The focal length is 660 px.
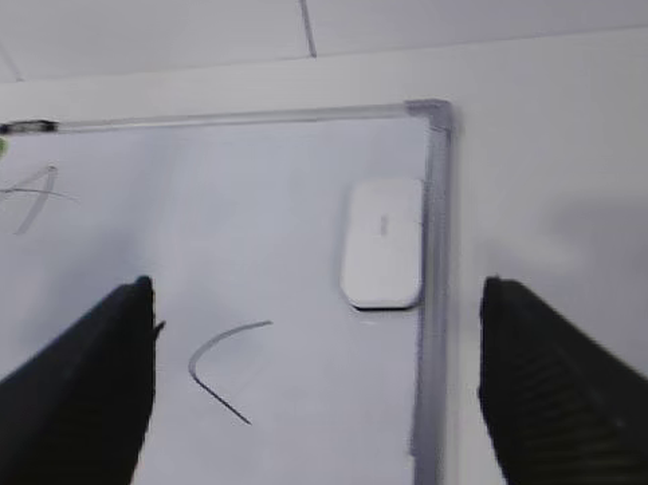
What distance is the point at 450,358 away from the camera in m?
0.498

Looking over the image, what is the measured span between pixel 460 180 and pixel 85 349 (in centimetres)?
54.3

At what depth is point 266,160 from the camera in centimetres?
66.0

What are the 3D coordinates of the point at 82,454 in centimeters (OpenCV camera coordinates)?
(-3.2, 2.8, 9.1)

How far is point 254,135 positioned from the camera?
0.688 meters

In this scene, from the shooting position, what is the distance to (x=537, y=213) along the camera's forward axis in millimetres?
568

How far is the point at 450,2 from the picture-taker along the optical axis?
697 mm

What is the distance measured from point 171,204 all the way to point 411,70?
30.3cm

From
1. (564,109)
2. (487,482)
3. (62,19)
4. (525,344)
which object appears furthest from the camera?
(62,19)

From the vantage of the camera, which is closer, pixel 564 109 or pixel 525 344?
pixel 525 344

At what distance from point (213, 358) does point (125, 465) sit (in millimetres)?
420

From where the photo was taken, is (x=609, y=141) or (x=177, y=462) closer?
(x=177, y=462)

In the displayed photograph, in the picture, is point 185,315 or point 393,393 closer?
point 393,393

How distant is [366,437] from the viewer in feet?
1.509

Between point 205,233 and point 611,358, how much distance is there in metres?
0.539

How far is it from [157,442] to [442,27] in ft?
1.692

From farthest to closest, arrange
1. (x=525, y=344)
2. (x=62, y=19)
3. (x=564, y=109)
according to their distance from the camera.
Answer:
(x=62, y=19) → (x=564, y=109) → (x=525, y=344)

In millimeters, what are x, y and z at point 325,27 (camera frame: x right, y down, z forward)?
(2, -247, 737)

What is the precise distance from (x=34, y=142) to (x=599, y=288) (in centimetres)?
61.0

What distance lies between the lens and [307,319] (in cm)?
53.1

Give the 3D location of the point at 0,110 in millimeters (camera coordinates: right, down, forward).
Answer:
(-402, -165, 812)

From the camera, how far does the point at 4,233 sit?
66.0 centimetres

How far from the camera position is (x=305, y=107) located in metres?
0.710
